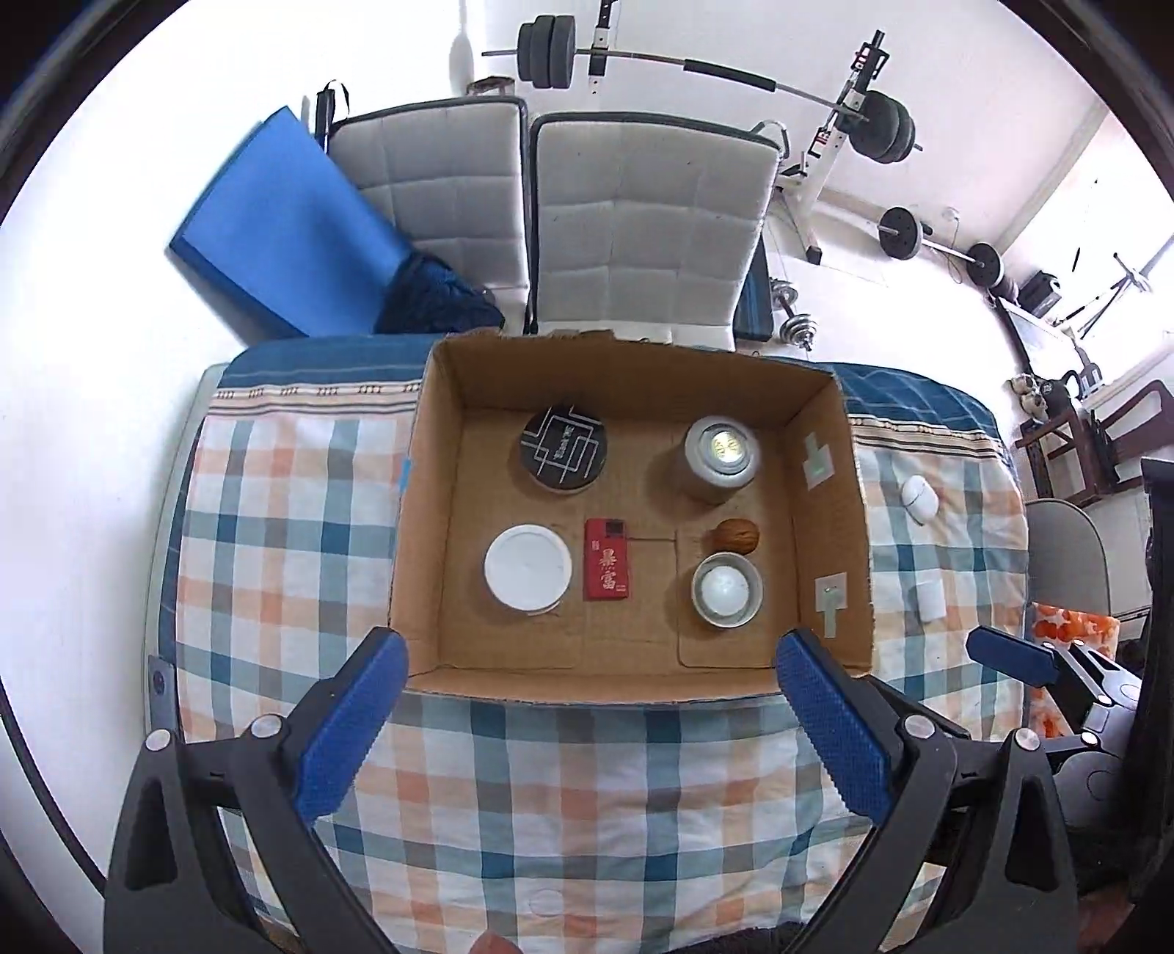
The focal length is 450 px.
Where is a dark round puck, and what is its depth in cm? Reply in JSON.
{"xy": [564, 442], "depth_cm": 38.7}
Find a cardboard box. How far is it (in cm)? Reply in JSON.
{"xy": [646, 647], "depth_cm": 37.0}
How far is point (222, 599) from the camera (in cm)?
34.3
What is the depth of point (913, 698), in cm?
36.3
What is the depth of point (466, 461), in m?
0.405
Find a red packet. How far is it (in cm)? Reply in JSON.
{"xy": [605, 538], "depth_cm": 38.9}
